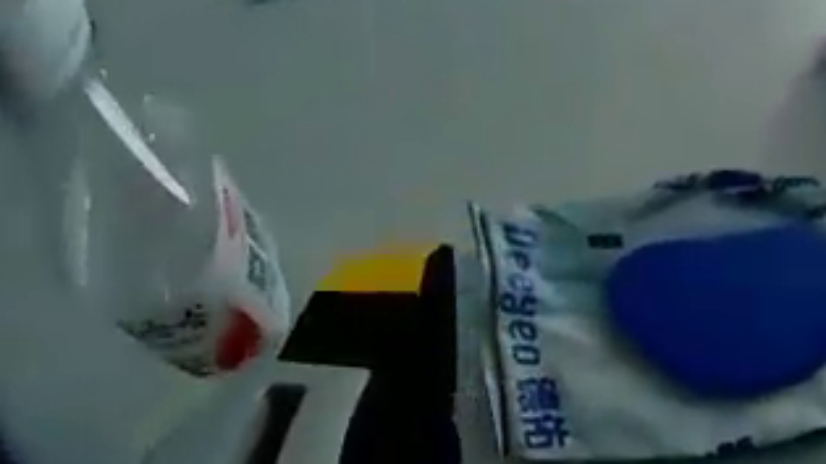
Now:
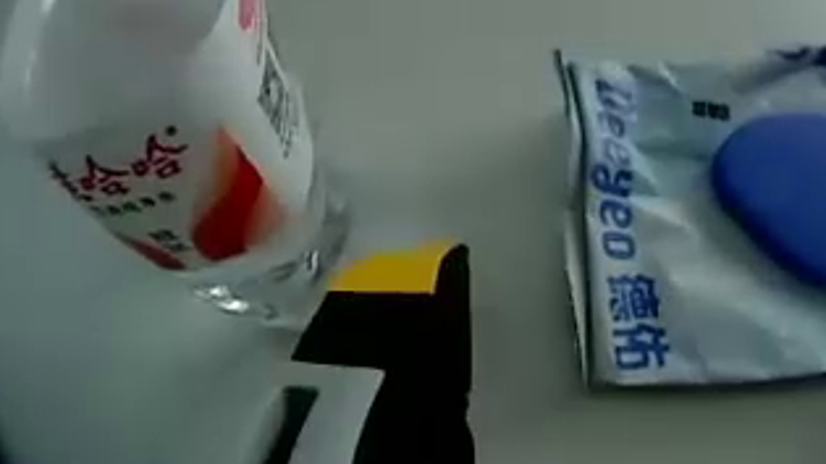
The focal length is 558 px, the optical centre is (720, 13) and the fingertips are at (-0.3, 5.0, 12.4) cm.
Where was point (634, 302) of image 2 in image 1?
[539, 398]
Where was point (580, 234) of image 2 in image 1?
[493, 347]
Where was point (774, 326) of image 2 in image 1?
[655, 419]
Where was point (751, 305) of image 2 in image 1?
[636, 402]
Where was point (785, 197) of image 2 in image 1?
[668, 312]
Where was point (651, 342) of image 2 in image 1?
[553, 428]
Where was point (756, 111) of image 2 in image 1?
[646, 237]
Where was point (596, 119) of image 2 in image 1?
[503, 257]
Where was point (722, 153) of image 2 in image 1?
[614, 276]
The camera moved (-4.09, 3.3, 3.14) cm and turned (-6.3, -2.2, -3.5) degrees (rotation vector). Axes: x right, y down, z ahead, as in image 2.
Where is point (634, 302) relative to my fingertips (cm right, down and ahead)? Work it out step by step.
Match in image 1: (539, 398)
Lens distortion: too large to triangulate
Depth by eye ~ 13.6 cm
Right of the camera ~ -2.3 cm
Down from the camera ~ 7.8 cm
Offset = (right, down, depth) - fingertips = (-2.3, 7.8, 13.6) - (-0.3, 5.0, 12.4) = (-2.0, 2.8, 1.2) cm
Between the fingers? no
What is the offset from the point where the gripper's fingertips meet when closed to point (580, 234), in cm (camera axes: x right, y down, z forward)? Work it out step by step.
Match in image 1: (493, 347)
Lens distortion: too large to triangulate
Depth by eye ~ 14.3 cm
Right of the camera ~ -3.9 cm
Down from the camera ~ 6.1 cm
Offset = (right, down, depth) - fingertips = (-3.9, 6.1, 14.3) - (-0.3, 5.0, 12.4) = (-3.6, 1.1, 1.9) cm
Between the fingers? no
